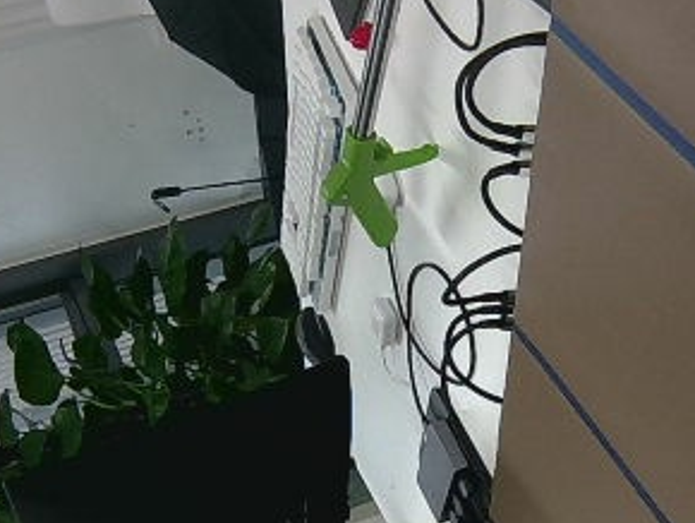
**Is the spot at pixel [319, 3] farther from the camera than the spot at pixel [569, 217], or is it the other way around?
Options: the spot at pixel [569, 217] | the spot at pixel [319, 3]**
the spot at pixel [319, 3]

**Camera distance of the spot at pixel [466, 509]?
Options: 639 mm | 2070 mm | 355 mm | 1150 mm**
1150 mm

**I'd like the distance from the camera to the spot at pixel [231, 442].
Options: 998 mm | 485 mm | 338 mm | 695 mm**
998 mm

